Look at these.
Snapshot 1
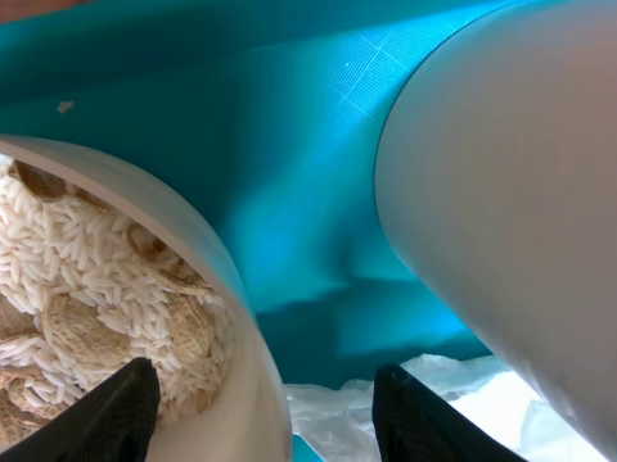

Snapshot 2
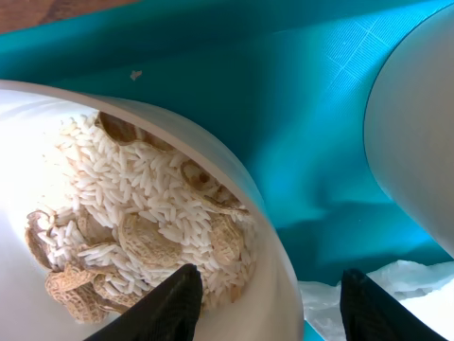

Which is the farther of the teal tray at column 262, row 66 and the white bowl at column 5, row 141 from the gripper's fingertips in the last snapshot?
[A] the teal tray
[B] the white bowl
B
